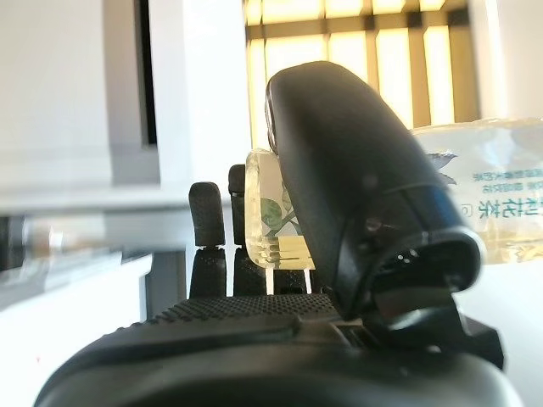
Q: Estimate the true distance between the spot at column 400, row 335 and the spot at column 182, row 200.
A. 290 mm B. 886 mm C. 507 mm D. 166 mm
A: A.
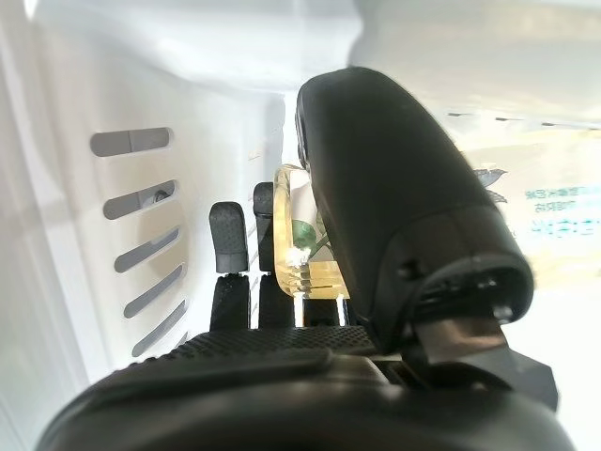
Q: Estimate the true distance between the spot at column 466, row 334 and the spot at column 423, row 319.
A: 7 mm
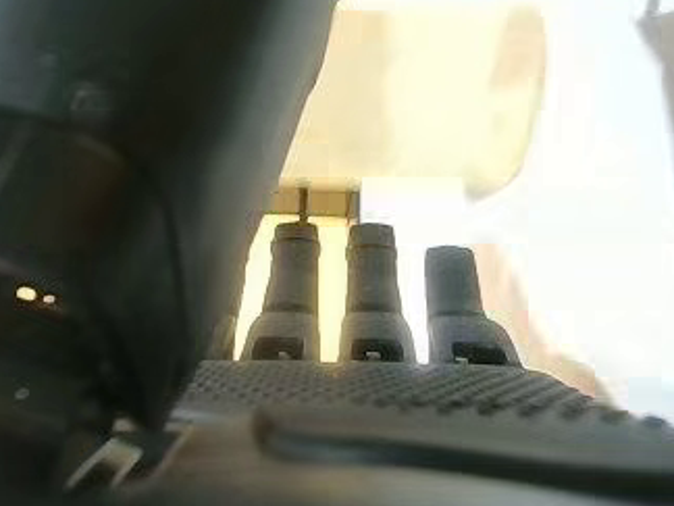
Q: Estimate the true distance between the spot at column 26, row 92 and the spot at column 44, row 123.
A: 3 mm
